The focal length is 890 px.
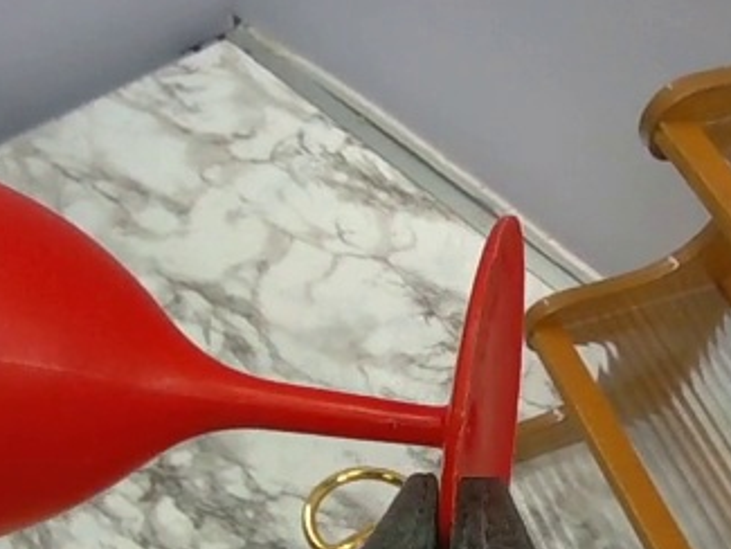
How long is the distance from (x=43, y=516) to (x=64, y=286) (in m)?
0.043

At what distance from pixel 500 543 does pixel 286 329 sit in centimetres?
58.4

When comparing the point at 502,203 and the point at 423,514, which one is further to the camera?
the point at 502,203

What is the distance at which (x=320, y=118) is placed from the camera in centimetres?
84.2

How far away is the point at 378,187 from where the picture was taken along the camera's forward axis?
30.83 inches

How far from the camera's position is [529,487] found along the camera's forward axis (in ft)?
1.943

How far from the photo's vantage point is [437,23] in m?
0.731

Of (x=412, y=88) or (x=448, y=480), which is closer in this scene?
(x=448, y=480)

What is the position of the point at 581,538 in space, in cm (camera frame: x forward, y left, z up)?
(56.6, -14.4, -17.6)

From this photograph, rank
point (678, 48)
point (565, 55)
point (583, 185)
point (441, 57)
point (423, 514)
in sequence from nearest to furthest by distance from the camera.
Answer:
point (423, 514)
point (678, 48)
point (565, 55)
point (583, 185)
point (441, 57)

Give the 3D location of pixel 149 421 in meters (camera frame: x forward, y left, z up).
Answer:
(0.160, 0.038, -0.026)

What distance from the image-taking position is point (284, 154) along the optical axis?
809 millimetres

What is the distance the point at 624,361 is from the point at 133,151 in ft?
1.573

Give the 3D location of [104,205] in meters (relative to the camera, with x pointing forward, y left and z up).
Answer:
(0.767, 0.209, 0.053)

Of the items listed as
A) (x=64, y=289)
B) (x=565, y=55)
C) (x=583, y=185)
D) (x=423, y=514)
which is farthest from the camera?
(x=583, y=185)

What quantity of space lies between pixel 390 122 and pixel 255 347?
0.274 metres

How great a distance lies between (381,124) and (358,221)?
12.3 centimetres

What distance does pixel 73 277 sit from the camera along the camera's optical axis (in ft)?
0.541

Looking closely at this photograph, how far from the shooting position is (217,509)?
0.588 meters

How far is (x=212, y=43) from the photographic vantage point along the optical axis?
929mm

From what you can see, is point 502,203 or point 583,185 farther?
point 502,203

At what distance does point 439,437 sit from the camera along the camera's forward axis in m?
0.152

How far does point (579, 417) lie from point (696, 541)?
7.35 inches
